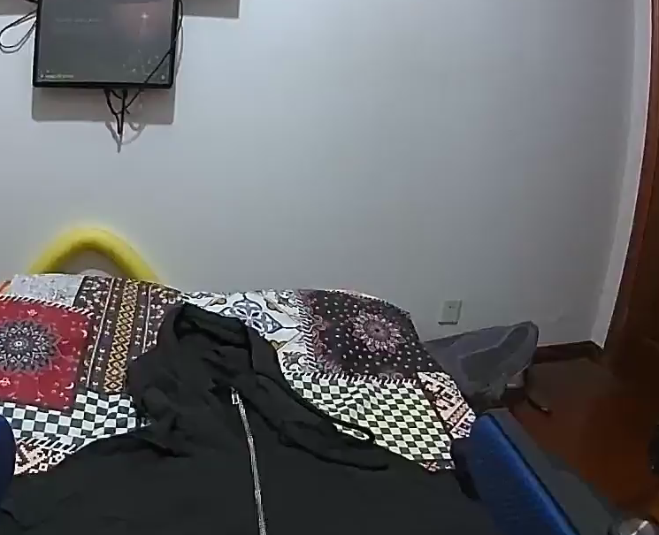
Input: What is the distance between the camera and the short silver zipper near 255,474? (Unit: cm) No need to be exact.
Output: Roughly 52 centimeters.
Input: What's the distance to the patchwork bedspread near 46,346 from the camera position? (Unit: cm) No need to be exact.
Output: Roughly 67 centimeters.
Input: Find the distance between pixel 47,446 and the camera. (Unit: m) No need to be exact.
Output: Roughly 0.54 meters.
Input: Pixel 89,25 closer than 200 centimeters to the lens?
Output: Yes.
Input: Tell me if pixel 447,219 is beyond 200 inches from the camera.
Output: No.
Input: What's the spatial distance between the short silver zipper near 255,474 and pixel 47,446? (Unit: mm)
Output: Roughly 248 millimeters.
